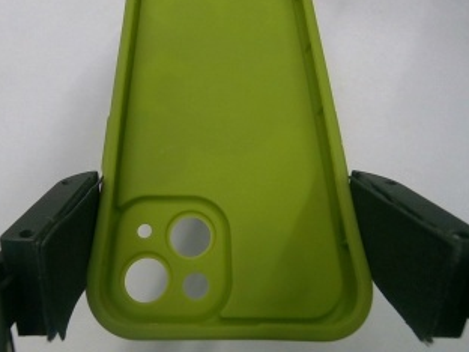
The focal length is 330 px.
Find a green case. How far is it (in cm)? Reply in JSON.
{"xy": [224, 158], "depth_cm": 9.6}
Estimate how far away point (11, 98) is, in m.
0.21
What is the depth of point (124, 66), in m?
0.10
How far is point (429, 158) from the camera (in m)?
0.17
